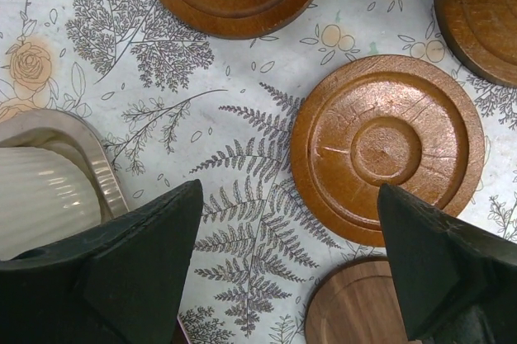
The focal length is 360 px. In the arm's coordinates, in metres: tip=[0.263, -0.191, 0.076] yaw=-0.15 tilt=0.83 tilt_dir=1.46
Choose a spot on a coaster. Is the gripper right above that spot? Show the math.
Coaster: pixel (389, 129)
Where the gripper would land: (295, 178)
Error right in the image: about 0.054 m
Error up in the image: about 0.027 m
Image right, in the arm's axes = (cos(yaw), sin(yaw)) = (cos(-0.15), sin(-0.15)) = (0.989, -0.149)
Image up, in the arm's axes = (-sin(yaw), cos(yaw)) = (0.149, 0.989)
Move = error right * image right + error up * image up = 0.054 * (0.989, -0.149) + 0.027 * (0.149, 0.989) = (0.057, 0.019) m
Target = tip + move = (0.263, -0.191) + (0.057, 0.019) = (0.320, -0.172) m
Distance to move = sqrt(0.057^2 + 0.019^2) = 0.060 m
Lined up (within 0.02 m)? 0.060 >= 0.02, so no
